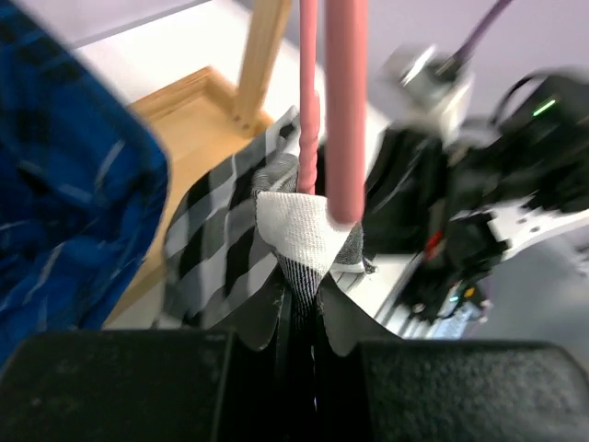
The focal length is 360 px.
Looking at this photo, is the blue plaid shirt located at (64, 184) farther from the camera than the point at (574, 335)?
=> No
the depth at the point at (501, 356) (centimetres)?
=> 3.2 cm from the camera.
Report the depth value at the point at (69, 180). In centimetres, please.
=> Estimated at 22.9 cm.
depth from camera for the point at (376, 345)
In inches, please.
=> Depth: 1.3 in.
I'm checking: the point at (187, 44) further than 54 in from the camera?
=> No
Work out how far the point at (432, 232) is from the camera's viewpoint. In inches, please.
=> The point at (432, 232) sits about 11.4 in away.
